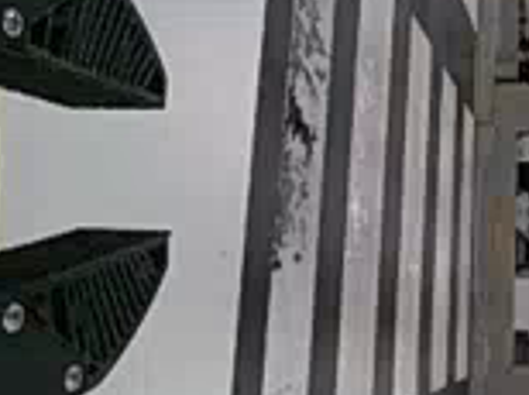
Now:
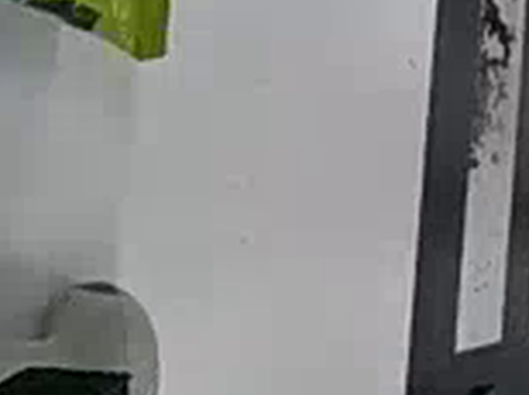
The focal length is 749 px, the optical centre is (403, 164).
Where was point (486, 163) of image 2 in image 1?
[288, 262]
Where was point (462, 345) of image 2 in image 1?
out of view
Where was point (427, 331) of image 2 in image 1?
out of view
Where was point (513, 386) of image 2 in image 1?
out of view
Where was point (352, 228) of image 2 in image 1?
out of view
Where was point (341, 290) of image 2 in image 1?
out of view
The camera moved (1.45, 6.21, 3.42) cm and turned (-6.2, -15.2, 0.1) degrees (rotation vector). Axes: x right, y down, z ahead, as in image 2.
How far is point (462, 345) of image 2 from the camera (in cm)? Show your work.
Same point in image 1: out of view, so can't triangulate
Estimated depth: about 253.5 cm
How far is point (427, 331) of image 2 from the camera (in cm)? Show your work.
Same point in image 1: out of view, so can't triangulate
Estimated depth: about 231.5 cm
